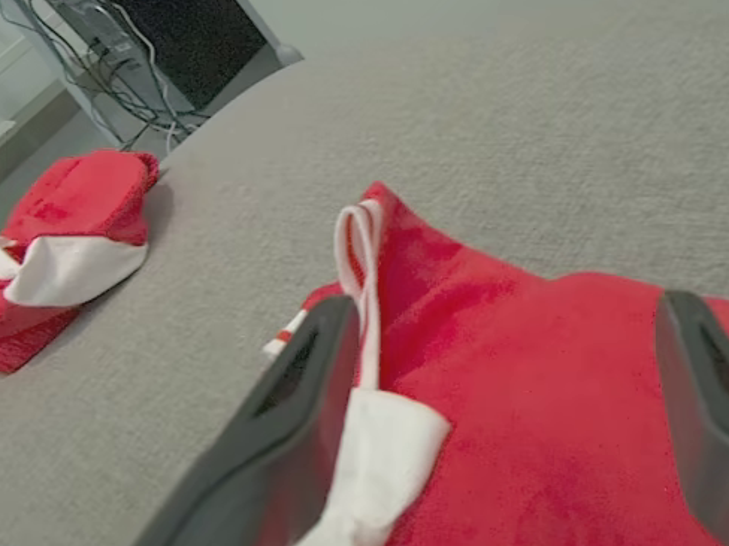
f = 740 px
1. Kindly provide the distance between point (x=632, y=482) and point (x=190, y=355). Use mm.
I'd say 207 millimeters.
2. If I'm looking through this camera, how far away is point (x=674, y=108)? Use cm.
It's roughly 23.0 centimeters from the lens.
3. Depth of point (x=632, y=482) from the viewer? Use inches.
Roughly 4.8 inches.
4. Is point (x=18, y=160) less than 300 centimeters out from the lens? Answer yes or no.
Yes.
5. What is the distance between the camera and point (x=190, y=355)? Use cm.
29.7 centimeters or so.
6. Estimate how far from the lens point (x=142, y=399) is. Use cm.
About 29.7 centimeters from the camera.
